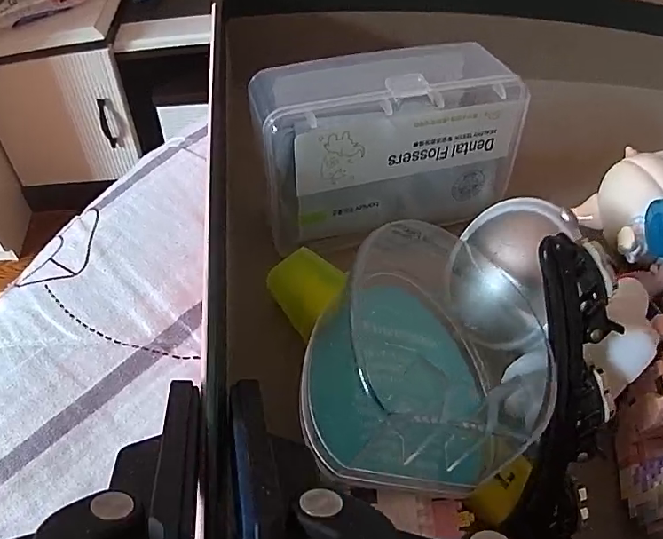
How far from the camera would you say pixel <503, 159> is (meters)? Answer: ~0.180 meters.
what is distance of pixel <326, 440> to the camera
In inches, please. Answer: ~4.5 inches.
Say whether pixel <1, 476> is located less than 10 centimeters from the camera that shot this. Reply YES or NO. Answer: NO.
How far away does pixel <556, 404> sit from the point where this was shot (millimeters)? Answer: ~119 millimeters.
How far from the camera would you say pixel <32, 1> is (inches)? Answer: ~33.4 inches.
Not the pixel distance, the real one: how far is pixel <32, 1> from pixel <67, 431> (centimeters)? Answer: ~102.4 centimeters.
